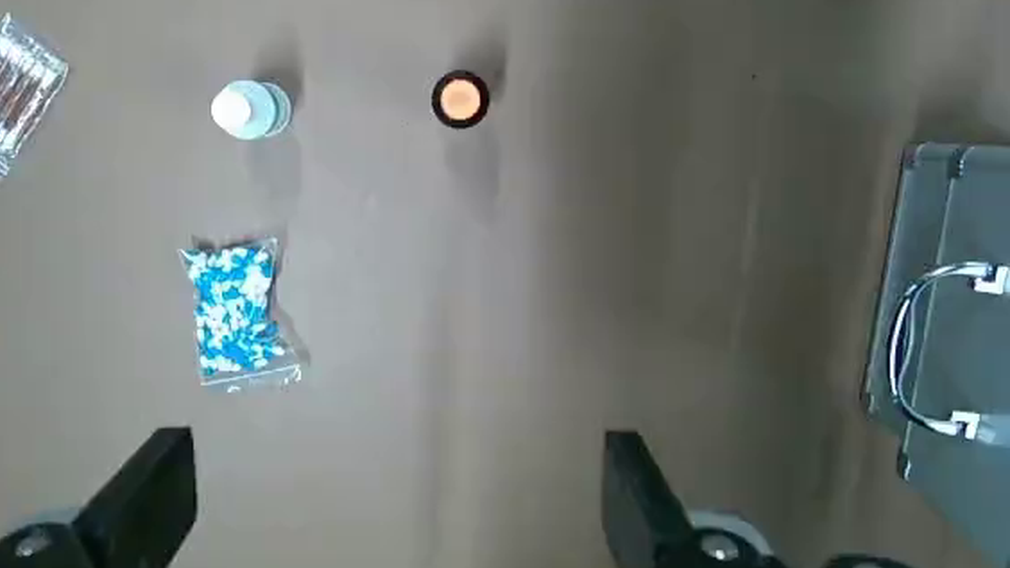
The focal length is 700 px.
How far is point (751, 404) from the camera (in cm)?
63.9
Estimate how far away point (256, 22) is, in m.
0.594
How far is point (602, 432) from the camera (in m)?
0.646
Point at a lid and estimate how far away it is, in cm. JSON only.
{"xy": [939, 334], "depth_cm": 47.5}
